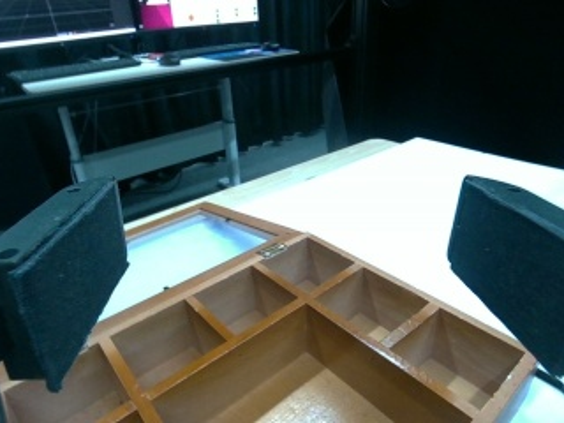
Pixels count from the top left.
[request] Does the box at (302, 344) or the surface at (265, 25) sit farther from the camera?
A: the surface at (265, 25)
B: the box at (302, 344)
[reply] A
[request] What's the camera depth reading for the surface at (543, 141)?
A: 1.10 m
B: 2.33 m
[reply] A
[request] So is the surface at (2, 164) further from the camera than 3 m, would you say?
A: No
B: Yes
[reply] A
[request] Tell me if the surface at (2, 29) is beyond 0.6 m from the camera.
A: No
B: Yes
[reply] B
